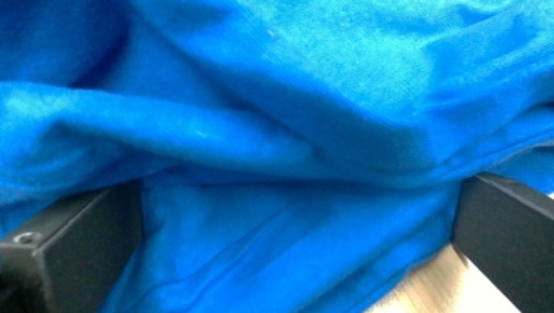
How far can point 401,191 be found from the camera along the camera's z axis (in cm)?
8.6

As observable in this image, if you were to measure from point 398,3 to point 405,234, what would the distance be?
0.197ft

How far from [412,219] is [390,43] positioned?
4.5 centimetres

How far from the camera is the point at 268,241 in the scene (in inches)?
3.23

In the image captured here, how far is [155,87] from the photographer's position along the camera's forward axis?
7.3cm

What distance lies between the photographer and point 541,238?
67mm

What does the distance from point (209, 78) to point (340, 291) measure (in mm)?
62

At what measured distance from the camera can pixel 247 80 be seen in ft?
0.221

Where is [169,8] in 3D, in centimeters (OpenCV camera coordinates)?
(-2.1, -2.9, 6.2)

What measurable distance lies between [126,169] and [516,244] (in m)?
0.089

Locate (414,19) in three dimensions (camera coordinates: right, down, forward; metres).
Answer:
(0.035, -0.035, 0.083)

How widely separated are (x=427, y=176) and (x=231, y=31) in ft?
0.200

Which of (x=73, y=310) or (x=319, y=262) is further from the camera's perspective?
(x=319, y=262)

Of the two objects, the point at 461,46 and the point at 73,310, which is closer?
the point at 73,310

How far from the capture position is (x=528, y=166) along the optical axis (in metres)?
0.095

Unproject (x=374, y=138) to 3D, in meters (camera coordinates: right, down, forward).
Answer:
(0.022, -0.004, 0.073)

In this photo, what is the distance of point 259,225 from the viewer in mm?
83

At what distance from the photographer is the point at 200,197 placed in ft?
0.280

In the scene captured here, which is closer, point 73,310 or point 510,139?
point 73,310

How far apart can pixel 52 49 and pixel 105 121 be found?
0.083 feet

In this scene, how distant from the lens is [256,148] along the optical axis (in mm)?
73
